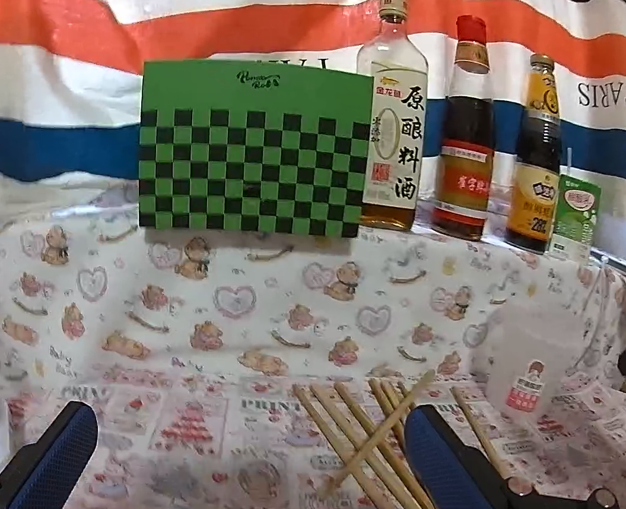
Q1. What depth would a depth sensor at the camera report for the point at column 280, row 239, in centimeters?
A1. 30.3 centimeters

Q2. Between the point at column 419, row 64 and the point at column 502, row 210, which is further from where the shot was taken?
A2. the point at column 502, row 210

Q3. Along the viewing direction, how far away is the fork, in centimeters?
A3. I don't see a fork.

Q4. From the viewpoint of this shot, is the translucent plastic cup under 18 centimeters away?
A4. nope

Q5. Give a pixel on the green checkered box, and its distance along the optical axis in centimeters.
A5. column 256, row 152, 26.0 centimeters

